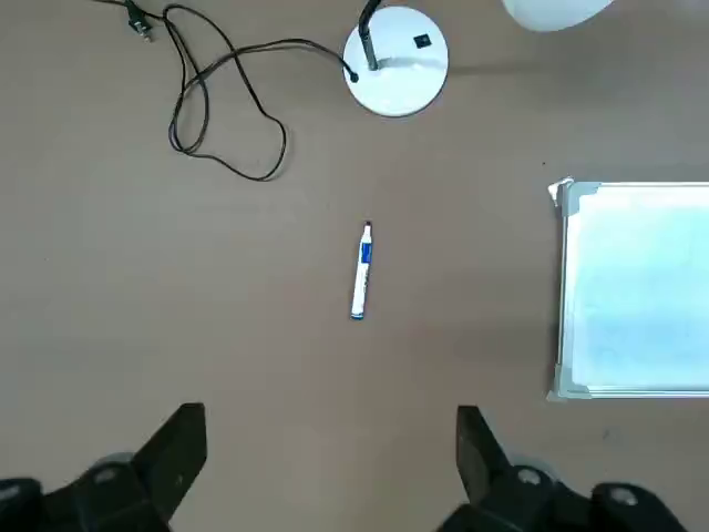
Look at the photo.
[request] Looking at this photo, what's the depth of the spot at [383, 362]? Tell me briefly.
[reply] I'd estimate 61.1 cm.
[request] How far is the spot at [380, 31] from where the picture was taken? Tell me briefly.
[reply] Roughly 56.5 cm from the viewpoint.
[request] How far apart, point to point, are the spot at [682, 277] and the spot at [295, 294]? Tell me briefly.
[reply] I'd say 53.1 cm.
[request] The spot at [166, 115] — depth? Tell me briefly.
[reply] Roughly 59.7 cm.
[request] how far away is the spot at [648, 374] from the camera in this shot
Tell me briefly.
[reply] The depth is 58.7 cm.
[request] The spot at [305, 73]: more than 79 cm from the lens or not?
[reply] No.
[request] Camera distance of the spot at [682, 277]? Tell me briefly.
[reply] About 57.8 cm.
